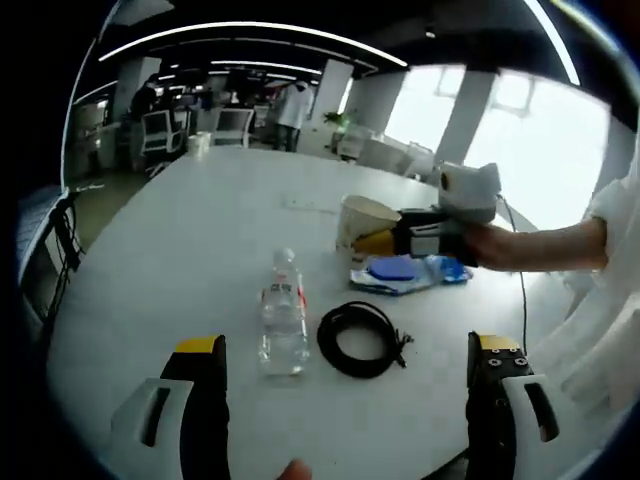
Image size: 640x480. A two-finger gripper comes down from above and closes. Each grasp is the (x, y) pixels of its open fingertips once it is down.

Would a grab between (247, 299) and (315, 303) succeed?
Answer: Yes

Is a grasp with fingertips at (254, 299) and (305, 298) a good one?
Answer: Yes

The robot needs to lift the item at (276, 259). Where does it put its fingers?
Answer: [[252, 302], [308, 301]]

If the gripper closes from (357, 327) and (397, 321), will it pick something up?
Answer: No

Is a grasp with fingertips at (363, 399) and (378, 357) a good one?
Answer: No

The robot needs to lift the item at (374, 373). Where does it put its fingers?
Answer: [[370, 341], [385, 309]]

